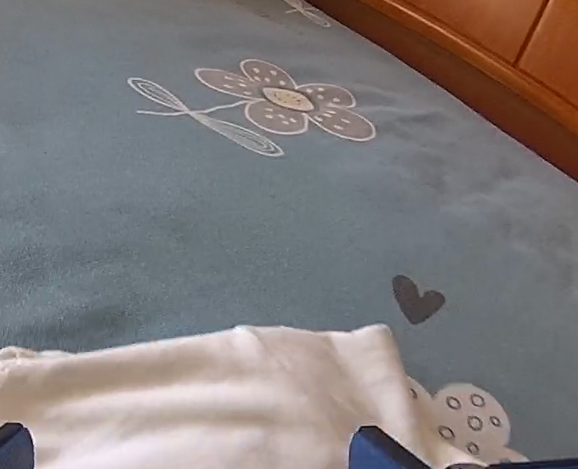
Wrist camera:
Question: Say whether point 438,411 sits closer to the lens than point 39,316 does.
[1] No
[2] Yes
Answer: [1]

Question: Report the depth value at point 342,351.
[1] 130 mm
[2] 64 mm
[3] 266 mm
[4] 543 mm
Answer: [3]

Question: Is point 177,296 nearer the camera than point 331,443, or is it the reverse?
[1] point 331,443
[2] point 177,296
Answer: [1]

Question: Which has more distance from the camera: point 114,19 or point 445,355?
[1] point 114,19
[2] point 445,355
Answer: [1]

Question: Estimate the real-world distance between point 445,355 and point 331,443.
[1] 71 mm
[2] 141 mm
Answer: [2]

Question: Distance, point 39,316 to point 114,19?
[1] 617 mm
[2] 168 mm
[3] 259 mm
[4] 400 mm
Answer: [4]

